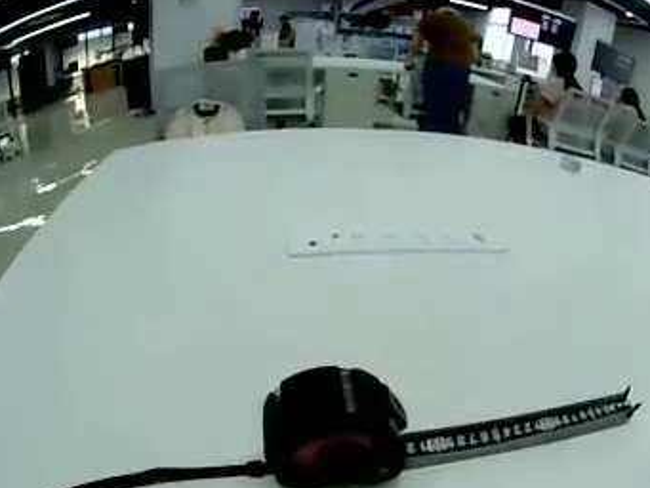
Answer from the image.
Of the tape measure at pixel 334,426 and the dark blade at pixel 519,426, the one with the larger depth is the dark blade.
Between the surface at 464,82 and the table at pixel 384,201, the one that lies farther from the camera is the surface at 464,82.
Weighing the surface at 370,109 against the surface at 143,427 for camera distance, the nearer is the surface at 143,427.
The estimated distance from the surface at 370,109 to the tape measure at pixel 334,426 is 311 cm.
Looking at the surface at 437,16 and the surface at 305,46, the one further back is the surface at 305,46.
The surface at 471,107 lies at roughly 310 cm from the camera.
